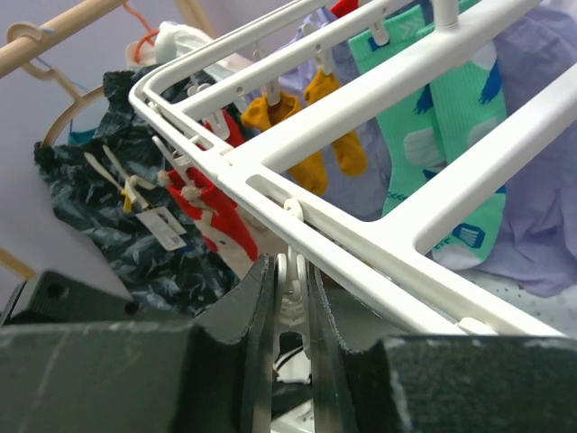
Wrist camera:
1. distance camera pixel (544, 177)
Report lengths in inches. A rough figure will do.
19 in
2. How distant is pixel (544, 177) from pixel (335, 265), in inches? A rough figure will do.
20 in
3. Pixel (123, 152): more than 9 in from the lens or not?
yep
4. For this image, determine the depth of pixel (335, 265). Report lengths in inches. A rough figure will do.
4 in
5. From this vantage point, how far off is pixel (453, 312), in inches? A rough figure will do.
4 in
